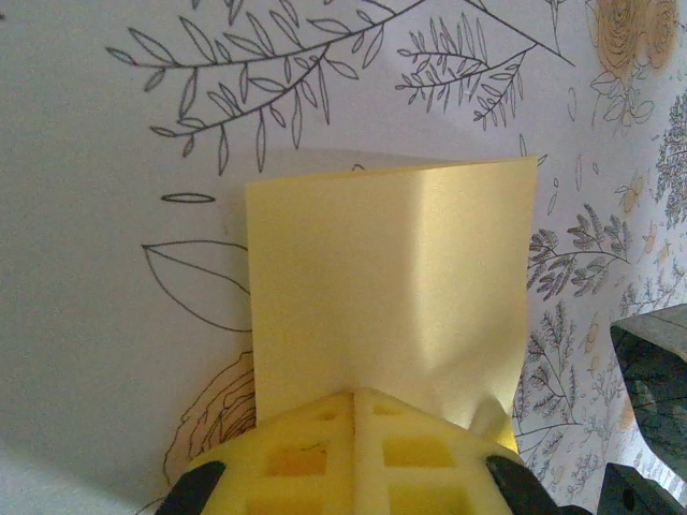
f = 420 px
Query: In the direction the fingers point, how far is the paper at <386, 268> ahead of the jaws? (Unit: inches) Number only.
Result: 0.4
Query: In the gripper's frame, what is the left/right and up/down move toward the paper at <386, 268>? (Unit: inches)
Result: 0.3 right and 1.2 up
